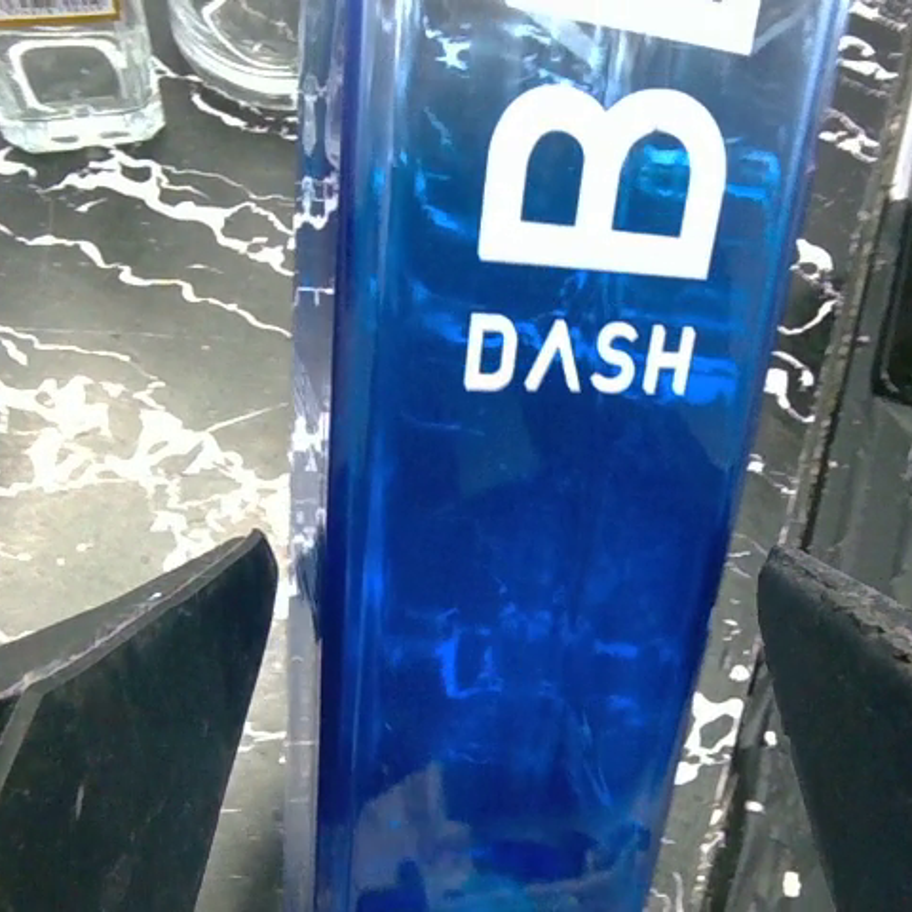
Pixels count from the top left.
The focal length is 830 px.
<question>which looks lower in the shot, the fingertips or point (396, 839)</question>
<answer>Point (396, 839).</answer>
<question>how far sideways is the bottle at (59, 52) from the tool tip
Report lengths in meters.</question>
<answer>Left by 0.164 m.</answer>
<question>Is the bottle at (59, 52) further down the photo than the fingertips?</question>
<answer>No.</answer>
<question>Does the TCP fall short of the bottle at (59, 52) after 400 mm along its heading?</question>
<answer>No.</answer>
